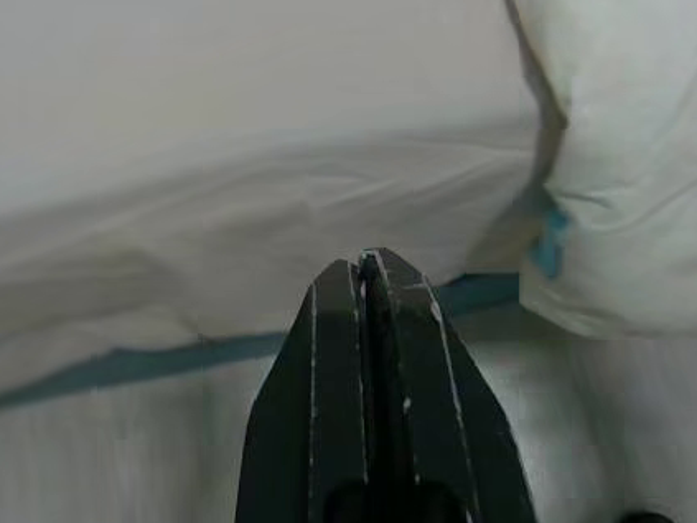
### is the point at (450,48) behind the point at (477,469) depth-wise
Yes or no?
Yes

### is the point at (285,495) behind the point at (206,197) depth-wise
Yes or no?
No

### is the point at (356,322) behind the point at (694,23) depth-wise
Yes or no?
No

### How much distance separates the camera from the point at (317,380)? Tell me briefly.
It's about 7.8 cm away.

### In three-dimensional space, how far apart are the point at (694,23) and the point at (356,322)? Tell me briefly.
Just about 31.3 cm.

